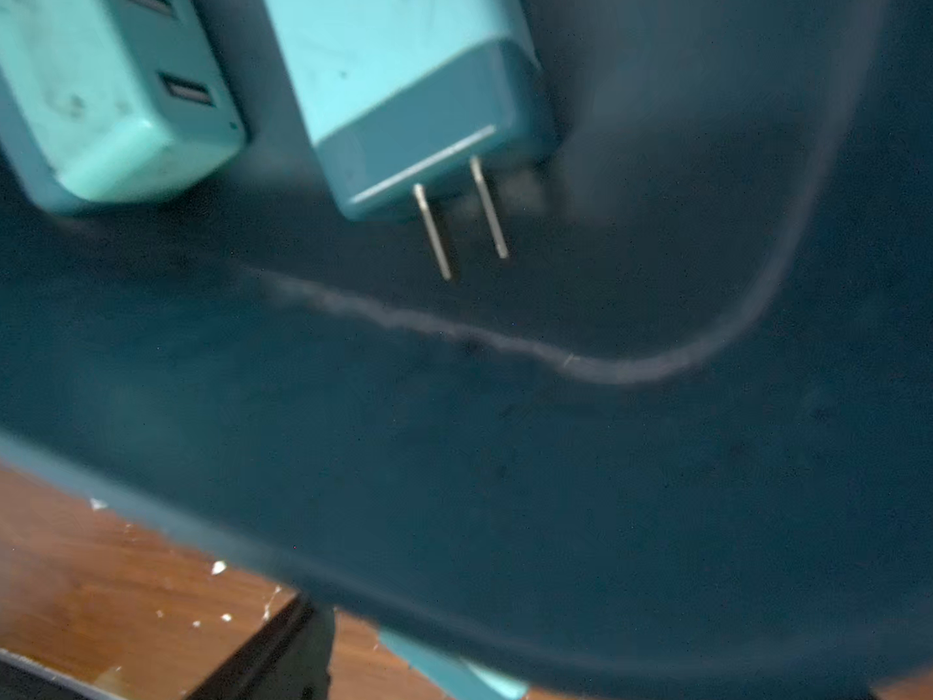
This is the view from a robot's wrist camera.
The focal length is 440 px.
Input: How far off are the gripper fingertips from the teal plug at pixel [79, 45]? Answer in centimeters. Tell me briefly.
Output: The teal plug at pixel [79, 45] sits 14 centimeters from the gripper's fingertips.
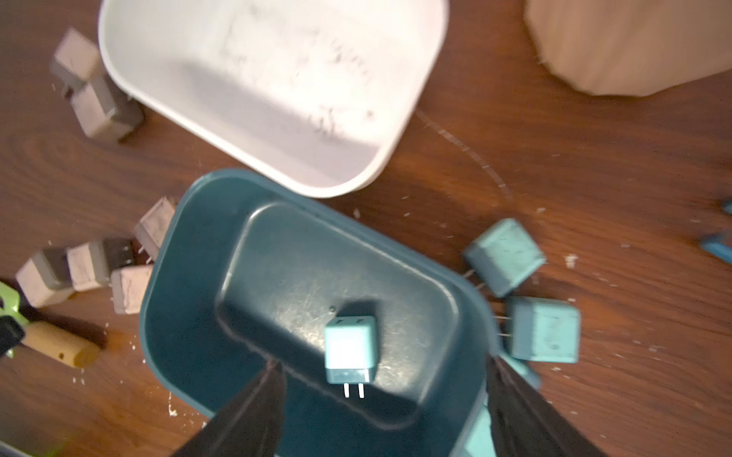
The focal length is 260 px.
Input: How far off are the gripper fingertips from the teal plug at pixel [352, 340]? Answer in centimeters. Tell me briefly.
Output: The teal plug at pixel [352, 340] sits 11 centimeters from the gripper's fingertips.
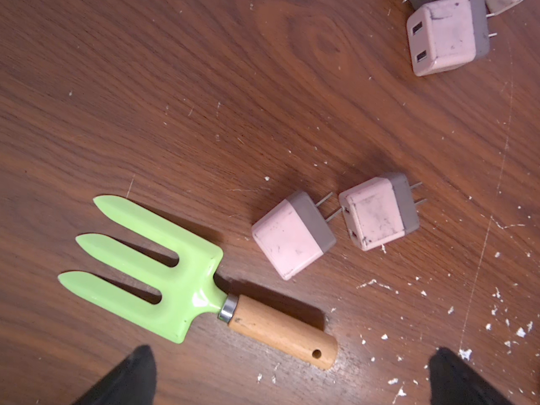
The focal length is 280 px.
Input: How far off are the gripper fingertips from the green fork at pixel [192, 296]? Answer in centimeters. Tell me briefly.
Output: The green fork at pixel [192, 296] sits 11 centimeters from the gripper's fingertips.
